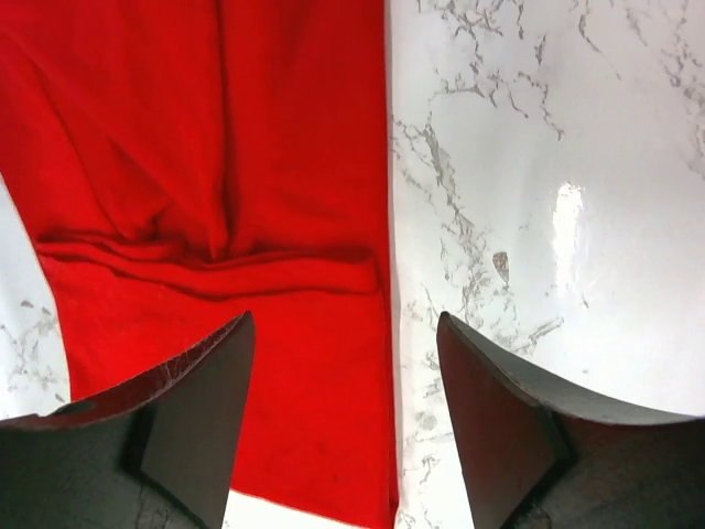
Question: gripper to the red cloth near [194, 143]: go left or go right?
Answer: left

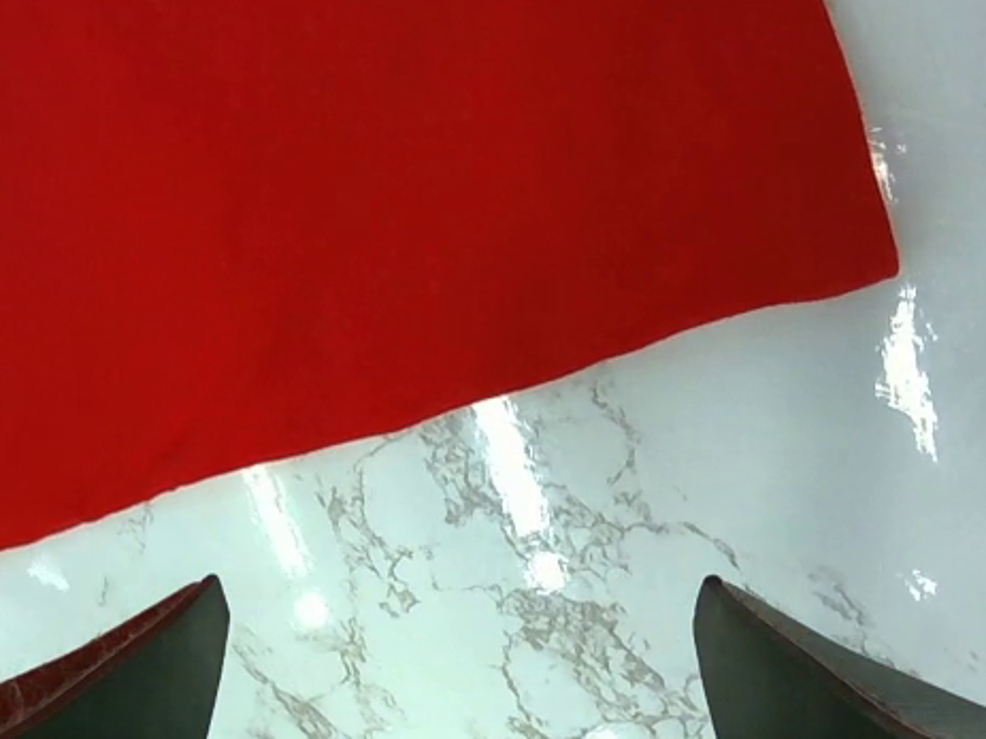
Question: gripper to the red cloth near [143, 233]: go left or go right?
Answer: left

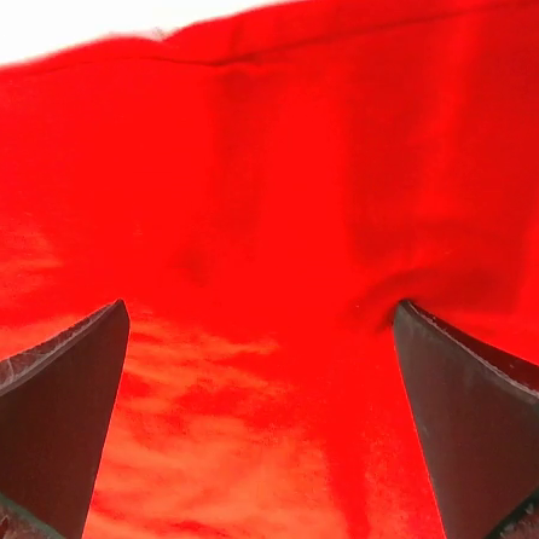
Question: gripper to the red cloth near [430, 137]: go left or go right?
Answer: right

